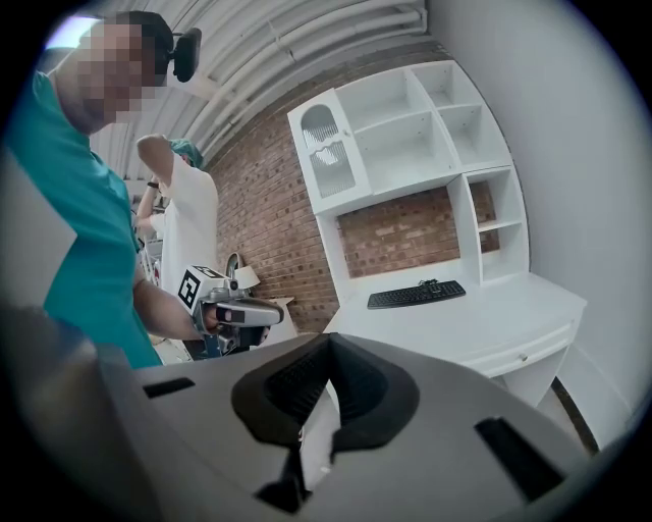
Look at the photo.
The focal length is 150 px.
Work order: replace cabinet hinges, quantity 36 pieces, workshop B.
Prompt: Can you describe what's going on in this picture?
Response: A person in a teal top is holding a gripper device in a room with a brick wall and exposed pipes overhead. Another person in white stands behind them with an arm raised. To the right is a white desk with shelves above it, mostly empty.

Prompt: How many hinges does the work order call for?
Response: 36 pieces.

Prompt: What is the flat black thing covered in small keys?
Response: It's a computer keyboard.

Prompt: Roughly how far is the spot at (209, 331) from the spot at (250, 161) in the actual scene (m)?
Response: roughly 1.587m

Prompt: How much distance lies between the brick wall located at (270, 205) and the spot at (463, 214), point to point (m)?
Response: Looks like 1.339m.

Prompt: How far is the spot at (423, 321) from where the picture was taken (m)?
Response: 0.497m, roughly.

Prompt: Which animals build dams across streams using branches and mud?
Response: Beavers build dams out of branches and mud.

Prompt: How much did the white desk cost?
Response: I can't tell from a photo.

